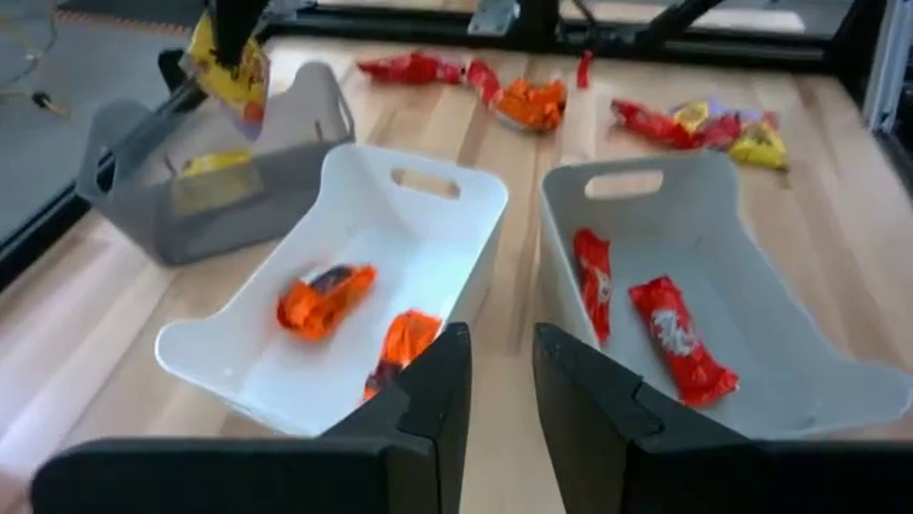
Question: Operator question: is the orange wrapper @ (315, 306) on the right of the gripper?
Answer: No.

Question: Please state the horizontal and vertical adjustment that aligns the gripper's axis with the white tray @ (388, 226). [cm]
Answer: Left 7.0 cm, down 4.8 cm.

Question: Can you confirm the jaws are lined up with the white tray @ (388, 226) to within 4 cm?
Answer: No.

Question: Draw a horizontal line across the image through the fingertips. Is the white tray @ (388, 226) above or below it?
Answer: Above.

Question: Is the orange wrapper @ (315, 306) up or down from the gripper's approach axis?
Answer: Down.

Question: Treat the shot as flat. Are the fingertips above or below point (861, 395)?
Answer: Above.

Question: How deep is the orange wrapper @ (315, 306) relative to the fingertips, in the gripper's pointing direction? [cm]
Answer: 17.8 cm.

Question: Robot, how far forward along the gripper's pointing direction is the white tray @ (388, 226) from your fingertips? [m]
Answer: 0.271 m.

